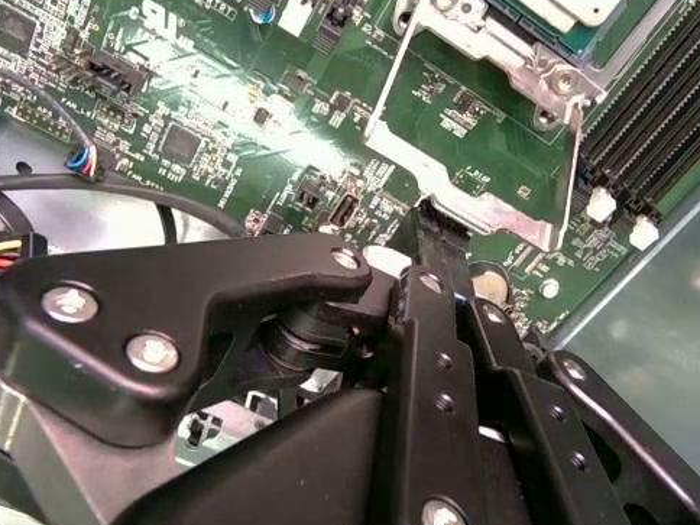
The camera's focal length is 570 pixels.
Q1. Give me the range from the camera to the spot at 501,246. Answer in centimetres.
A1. 21.6 centimetres

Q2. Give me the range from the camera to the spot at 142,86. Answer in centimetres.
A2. 19.2 centimetres

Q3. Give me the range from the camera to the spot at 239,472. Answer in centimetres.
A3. 6.6 centimetres

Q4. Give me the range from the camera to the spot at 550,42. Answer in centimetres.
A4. 17.4 centimetres

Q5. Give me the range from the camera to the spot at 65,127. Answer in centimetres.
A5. 20.0 centimetres

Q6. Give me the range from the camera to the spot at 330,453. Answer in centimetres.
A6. 7.4 centimetres

